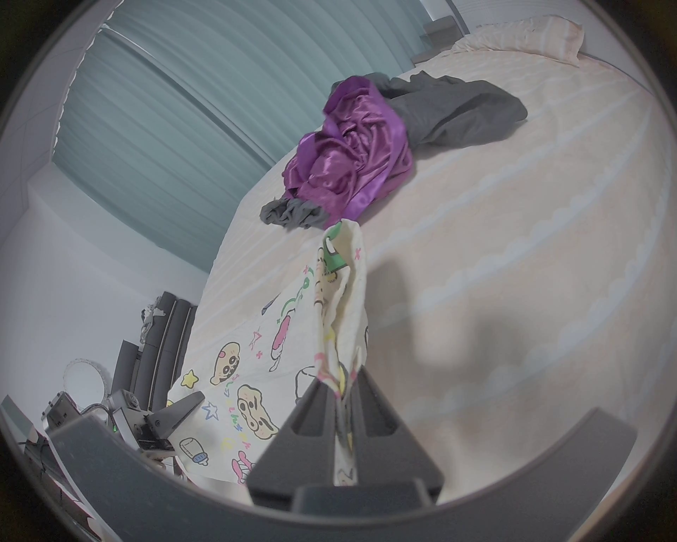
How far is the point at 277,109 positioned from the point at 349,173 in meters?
1.364

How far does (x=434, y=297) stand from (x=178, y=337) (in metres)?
2.174

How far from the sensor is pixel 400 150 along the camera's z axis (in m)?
0.191

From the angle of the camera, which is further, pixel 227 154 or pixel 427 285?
pixel 227 154

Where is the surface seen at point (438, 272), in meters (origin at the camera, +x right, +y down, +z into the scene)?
(0.084, 0.001, 0.142)

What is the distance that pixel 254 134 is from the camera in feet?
3.541

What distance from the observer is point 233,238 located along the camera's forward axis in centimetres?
69.2

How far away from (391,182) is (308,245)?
15.1 centimetres

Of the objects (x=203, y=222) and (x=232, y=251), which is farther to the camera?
(x=203, y=222)

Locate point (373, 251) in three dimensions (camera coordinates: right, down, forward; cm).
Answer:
(3.9, -2.2, 19.8)

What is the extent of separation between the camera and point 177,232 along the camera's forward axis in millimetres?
1539

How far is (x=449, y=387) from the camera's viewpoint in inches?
3.82

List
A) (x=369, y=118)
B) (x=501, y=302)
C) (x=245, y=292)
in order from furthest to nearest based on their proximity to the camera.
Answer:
(x=245, y=292) > (x=369, y=118) > (x=501, y=302)

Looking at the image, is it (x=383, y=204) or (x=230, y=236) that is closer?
(x=383, y=204)

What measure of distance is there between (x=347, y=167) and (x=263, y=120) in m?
1.377

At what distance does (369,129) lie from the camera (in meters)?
0.192

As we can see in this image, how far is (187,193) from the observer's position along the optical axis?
1.299 meters

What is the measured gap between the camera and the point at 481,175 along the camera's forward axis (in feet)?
0.497

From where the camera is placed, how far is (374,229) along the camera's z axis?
21.3cm

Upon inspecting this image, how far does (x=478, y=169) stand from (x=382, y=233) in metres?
0.136

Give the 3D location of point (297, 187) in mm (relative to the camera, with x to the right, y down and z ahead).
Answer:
(-71, -147, 299)

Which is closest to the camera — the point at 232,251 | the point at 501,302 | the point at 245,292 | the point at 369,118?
the point at 501,302

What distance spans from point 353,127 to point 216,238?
2043mm
